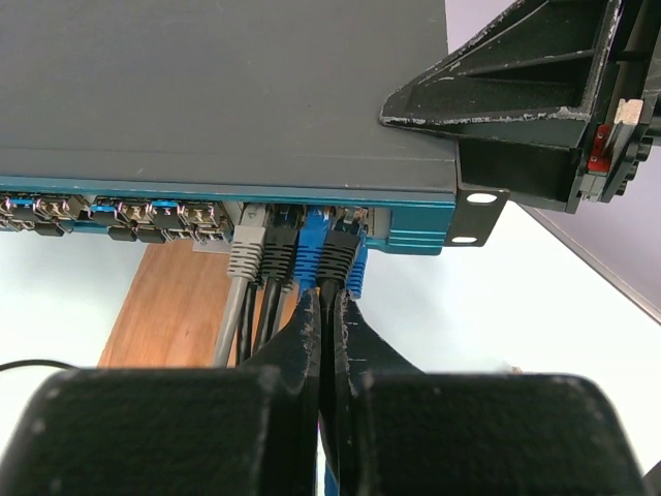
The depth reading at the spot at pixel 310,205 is 17 centimeters.
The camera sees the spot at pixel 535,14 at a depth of 16 centimeters.
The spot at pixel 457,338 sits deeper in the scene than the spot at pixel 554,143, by 29 centimeters.
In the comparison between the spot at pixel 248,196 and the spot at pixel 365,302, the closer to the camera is the spot at pixel 248,196.
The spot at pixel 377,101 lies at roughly 18 centimeters from the camera.
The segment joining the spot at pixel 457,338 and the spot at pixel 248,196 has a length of 34 centimeters.
